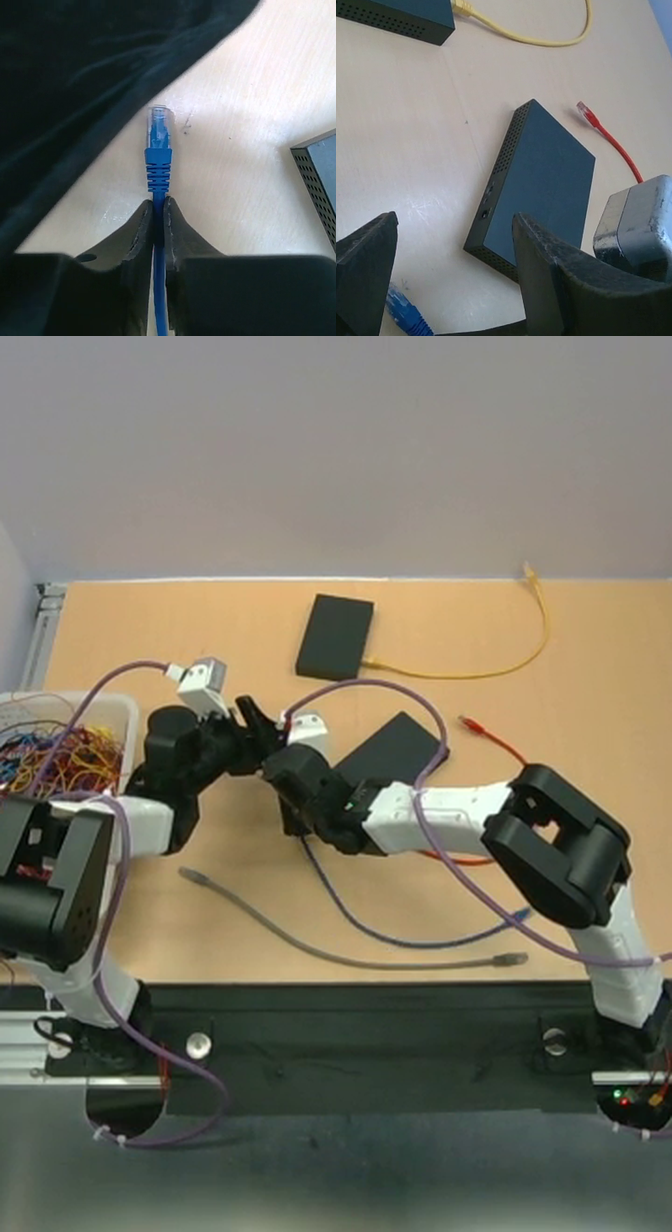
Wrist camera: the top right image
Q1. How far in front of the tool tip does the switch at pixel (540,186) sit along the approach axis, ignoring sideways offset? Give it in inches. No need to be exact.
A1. 4

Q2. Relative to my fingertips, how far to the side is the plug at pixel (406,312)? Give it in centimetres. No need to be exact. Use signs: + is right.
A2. -3

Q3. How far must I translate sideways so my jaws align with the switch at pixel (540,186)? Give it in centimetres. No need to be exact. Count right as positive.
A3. 7

